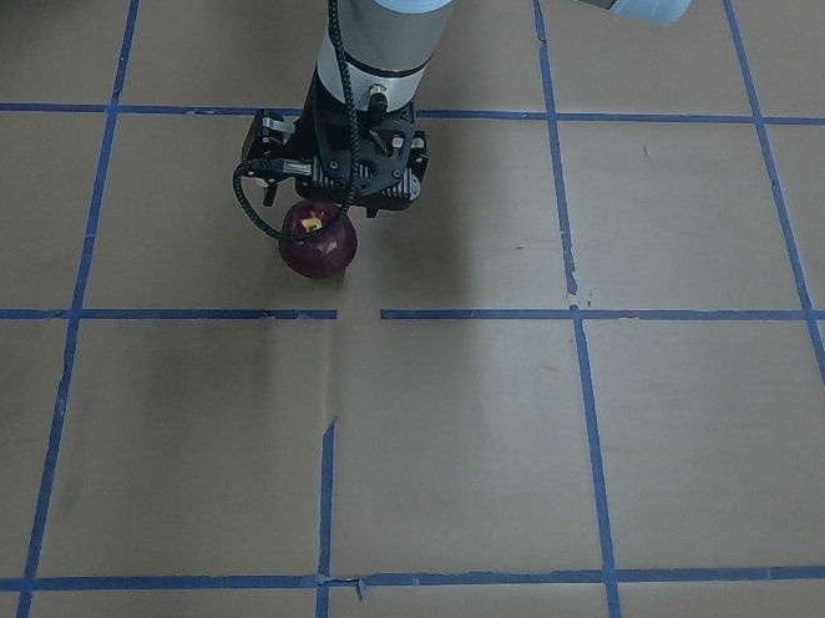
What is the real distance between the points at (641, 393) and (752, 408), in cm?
10.6
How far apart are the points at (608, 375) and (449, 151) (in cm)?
28.9
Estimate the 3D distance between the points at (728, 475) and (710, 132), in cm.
37.9
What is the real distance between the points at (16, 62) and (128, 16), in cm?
13.6
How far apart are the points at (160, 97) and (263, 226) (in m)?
0.21
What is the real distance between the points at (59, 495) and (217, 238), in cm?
27.6
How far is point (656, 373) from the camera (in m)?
0.84
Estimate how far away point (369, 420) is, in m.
0.80
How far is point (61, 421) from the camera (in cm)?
79.0
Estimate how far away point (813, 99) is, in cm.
100.8
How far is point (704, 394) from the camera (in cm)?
83.1
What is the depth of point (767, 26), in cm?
106.1
